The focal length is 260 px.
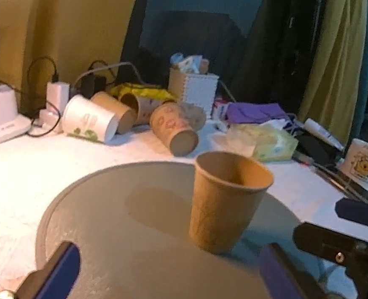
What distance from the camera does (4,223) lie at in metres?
0.206

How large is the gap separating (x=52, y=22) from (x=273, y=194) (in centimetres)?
50.2

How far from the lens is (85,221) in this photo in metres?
0.241

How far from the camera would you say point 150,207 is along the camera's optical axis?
0.287m

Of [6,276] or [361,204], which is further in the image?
[361,204]

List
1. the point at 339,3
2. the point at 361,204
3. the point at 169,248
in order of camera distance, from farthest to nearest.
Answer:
1. the point at 339,3
2. the point at 169,248
3. the point at 361,204

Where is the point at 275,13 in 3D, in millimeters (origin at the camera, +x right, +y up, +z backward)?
(459, 687, -1112)

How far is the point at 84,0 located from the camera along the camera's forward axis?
424 mm

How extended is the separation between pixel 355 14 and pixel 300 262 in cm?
128.4

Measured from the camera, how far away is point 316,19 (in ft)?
3.266

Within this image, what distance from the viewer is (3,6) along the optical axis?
1.021ft

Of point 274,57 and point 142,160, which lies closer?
point 142,160

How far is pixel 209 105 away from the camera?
0.655 metres

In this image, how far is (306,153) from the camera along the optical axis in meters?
0.544

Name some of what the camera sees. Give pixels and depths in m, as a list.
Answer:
- brown paper cup (226, 202): 0.205 m
- round grey mat (102, 284): 0.177 m

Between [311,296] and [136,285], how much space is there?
15.2 cm

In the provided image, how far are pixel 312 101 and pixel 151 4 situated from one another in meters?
0.861

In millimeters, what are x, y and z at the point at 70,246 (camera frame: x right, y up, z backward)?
(-51, -42, -101)
